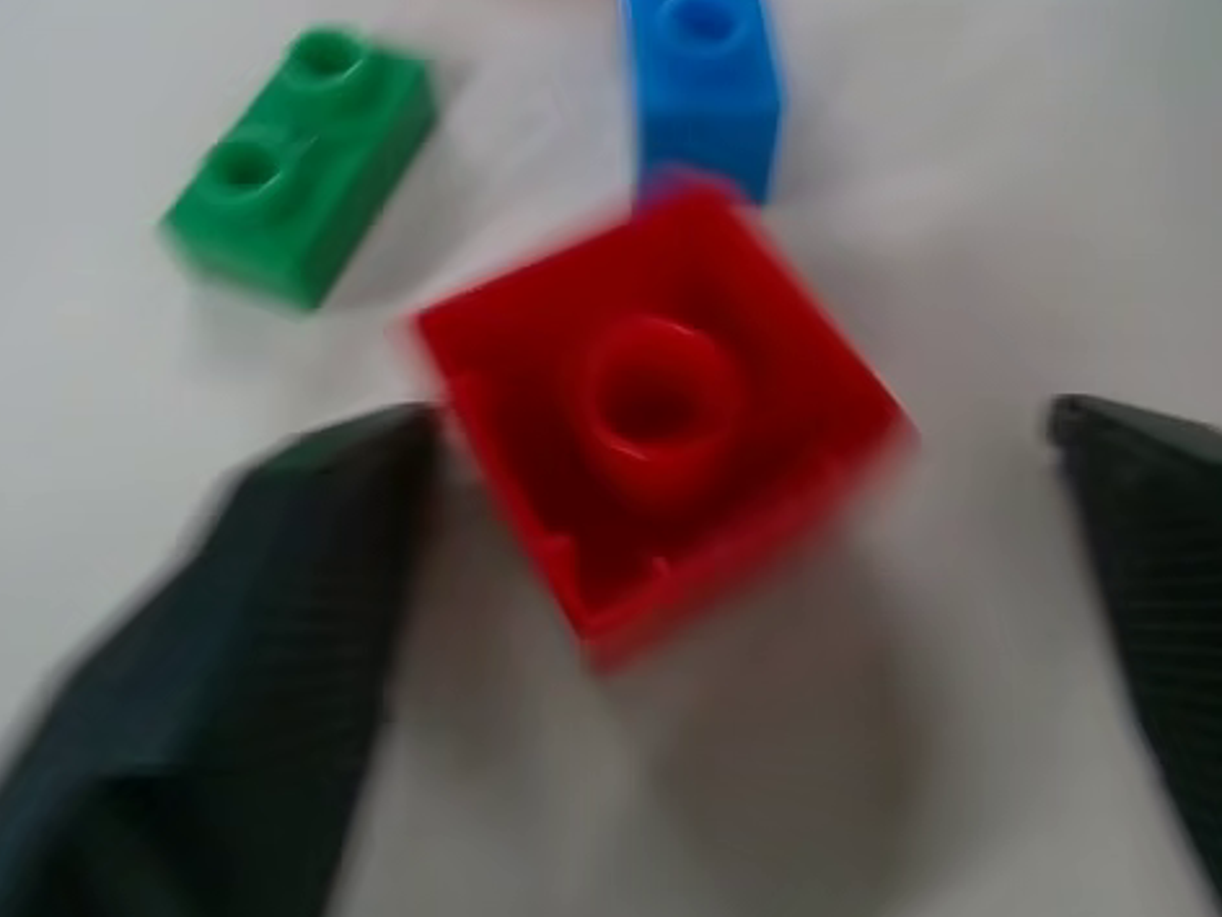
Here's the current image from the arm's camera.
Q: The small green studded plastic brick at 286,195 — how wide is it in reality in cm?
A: ~1.8 cm
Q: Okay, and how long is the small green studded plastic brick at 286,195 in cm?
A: ~3.1 cm
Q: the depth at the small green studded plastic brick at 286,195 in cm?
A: ~10.8 cm
